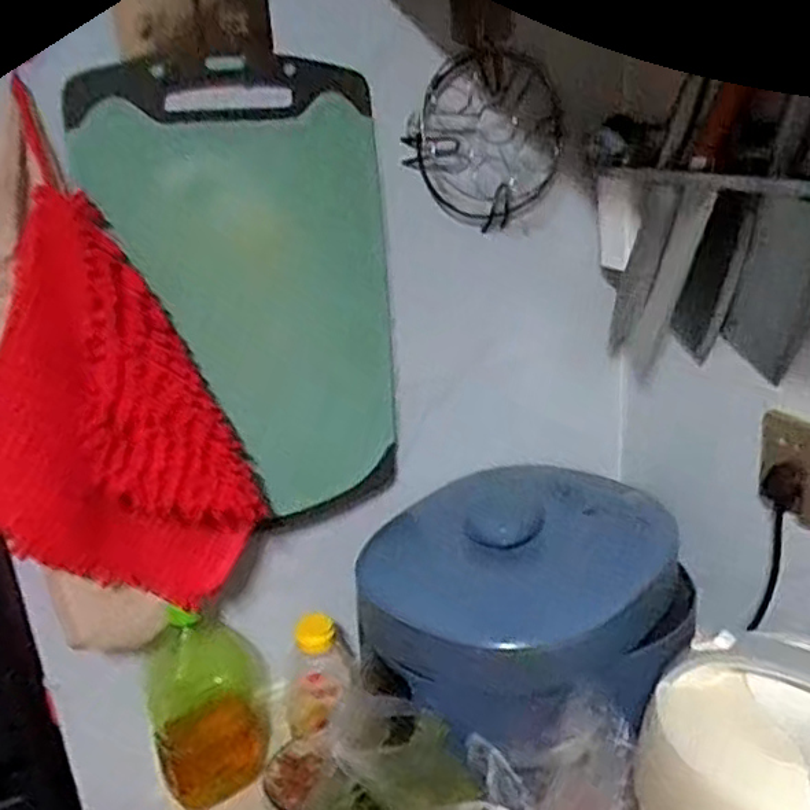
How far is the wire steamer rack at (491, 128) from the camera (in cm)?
82.5
